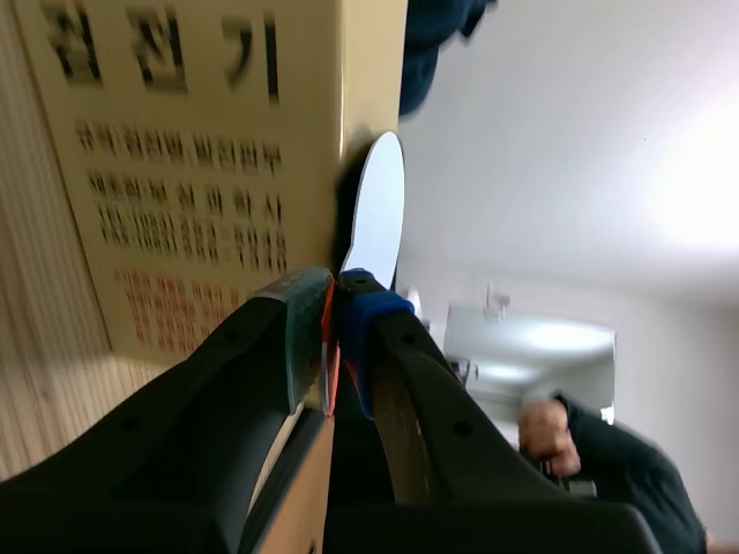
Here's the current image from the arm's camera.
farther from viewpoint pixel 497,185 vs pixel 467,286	pixel 467,286
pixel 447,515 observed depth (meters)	0.04
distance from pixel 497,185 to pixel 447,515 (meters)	1.86
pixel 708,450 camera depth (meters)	2.33
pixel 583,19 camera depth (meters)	1.07
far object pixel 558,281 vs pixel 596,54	pixel 558,281
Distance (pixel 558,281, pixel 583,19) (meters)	1.73
